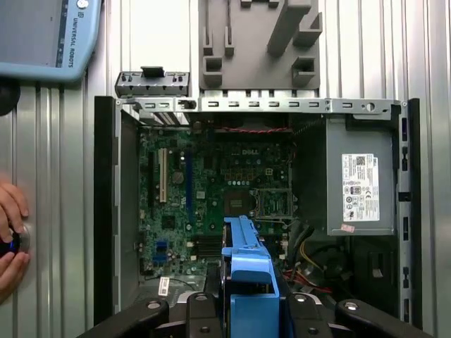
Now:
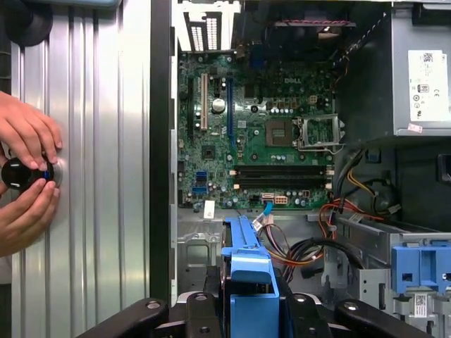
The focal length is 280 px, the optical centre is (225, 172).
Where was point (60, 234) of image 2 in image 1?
[27, 296]
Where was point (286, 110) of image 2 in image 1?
[243, 182]
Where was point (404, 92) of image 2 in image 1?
[338, 194]
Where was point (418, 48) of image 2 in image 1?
[352, 152]
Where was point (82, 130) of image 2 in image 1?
[48, 198]
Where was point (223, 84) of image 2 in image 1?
[182, 158]
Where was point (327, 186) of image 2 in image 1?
[280, 257]
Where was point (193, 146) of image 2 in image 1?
[154, 216]
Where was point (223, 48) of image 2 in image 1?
[182, 123]
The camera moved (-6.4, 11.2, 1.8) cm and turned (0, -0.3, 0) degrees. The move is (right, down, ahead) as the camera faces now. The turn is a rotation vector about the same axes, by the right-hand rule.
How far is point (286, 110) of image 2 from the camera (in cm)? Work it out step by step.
In image 1: (243, 182)
Lens distortion: small
Corrected for the turn = (243, 182) rotated by (0, 0.3, 0) degrees = (244, 182)
Parallax in y = 182 - 110 = 72 px
Pixels from centre = 182 - 172 = 10 px
Depth = (focal length * move down - pixels from centre * move ahead) / parallax = (280 * 11.2 - 10 * 1.8) / 72 = (3136 - 18) / 72 = 3118 / 72 = 43.3 cm
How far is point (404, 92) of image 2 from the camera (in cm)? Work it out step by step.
In image 1: (338, 194)
Lens distortion: small
Corrected for the turn = (338, 194) rotated by (0, 0.3, 0) degrees = (340, 194)
Parallax in y = 194 - 92 = 102 px
Pixels from centre = 194 - 172 = 22 px
Depth = (focal length * move down - pixels from centre * move ahead) / parallax = (280 * 11.2 - 22 * 1.8) / 102 = (3136 - 39.6) / 102 = 3096.4 / 102 = 30.4 cm
